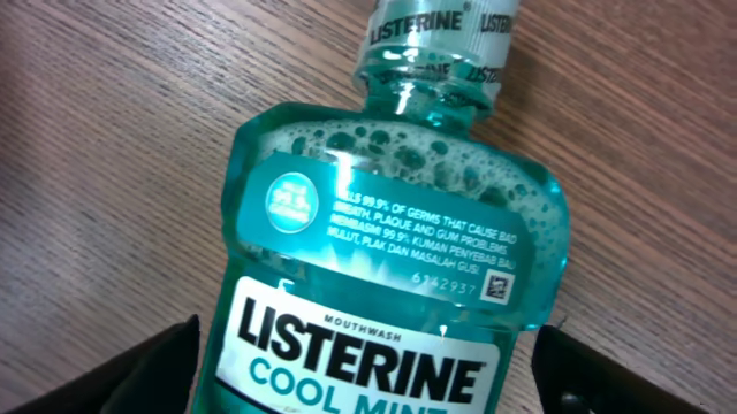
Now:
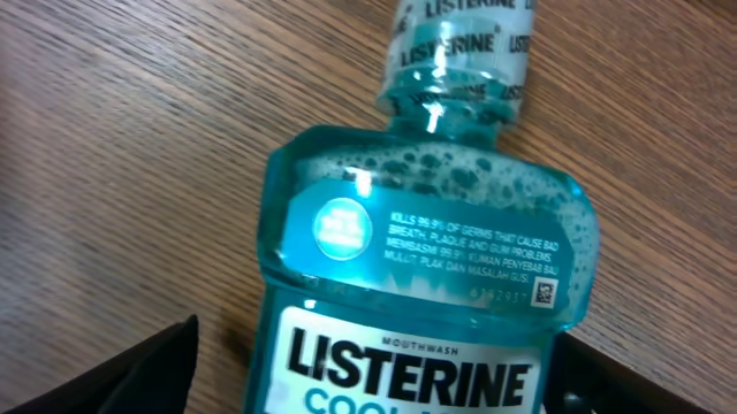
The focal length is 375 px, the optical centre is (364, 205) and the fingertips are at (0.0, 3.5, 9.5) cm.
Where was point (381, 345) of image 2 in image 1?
[323, 323]
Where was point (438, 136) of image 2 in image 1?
[402, 117]
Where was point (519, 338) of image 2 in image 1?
[469, 332]
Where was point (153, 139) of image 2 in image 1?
[145, 119]
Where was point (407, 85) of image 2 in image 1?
[375, 64]
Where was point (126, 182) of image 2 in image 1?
[120, 158]
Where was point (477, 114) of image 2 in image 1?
[443, 95]
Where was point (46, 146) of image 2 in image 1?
[55, 123]
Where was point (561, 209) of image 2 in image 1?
[517, 201]
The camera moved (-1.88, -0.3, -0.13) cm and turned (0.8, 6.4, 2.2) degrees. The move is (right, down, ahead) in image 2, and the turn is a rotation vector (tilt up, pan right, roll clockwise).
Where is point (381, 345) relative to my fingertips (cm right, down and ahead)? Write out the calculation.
Match in image 1: (323, 323)
Lens distortion: small
With the camera's turn undone = (323, 323) rotated by (-0.8, -6.4, -2.2) degrees = (284, 333)
Disparity in x = 284 - 381 = -97 px
Pixels from centre = 284 - 364 = -80 px
Depth = (focal length * move right - pixels from centre * move ahead) / disparity = (375 * (-1.88) - (-80) * (-0.13)) / (-97) = (-705 - 10.4) / (-97) = -715.4 / (-97) = 7.4 cm
Right of the camera = (x - centre x) * depth / focal length = (381 - 364) * 7.4 / 375 = 0.3 cm
Down from the camera = (y - centre y) * depth / focal length = (345 - 205) * 7.4 / 375 = 2.8 cm
From the fingertips = (right, down, depth) - fingertips = (0.3, 2.8, 7.4) - (0.0, 3.5, 9.5) = (0.3, -0.7, -2.1) cm
Between the fingers? maybe
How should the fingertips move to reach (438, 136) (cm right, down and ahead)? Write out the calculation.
Match in image 1: (402, 117)
Lens distortion: small
With the camera's turn undone = (402, 117) rotated by (-0.8, -6.4, -2.2) degrees = (357, 122)
Disparity in x = 357 - 438 = -81 px
Pixels from centre = 357 - 364 = -7 px
Depth = (focal length * move right - pixels from centre * move ahead) / disparity = (375 * (-1.88) - (-7) * (-0.13)) / (-81) = (-705 - 0.91) / (-81) = -705.91 / (-81) = 8.7 cm
Right of the camera = (x - centre x) * depth / focal length = (438 - 364) * 8.7 / 375 = 1.7 cm
Down from the camera = (y - centre y) * depth / focal length = (136 - 205) * 8.7 / 375 = -1.6 cm
From the fingertips = (right, down, depth) - fingertips = (1.7, -1.6, 8.7) - (0.0, 3.5, 9.5) = (1.7, -5.1, -0.8) cm
Between the fingers? no
